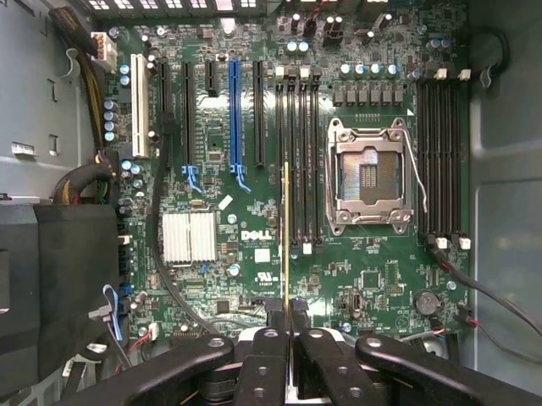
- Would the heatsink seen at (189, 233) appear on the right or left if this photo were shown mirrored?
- Right.
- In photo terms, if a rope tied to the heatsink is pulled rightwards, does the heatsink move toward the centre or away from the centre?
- Toward the centre.
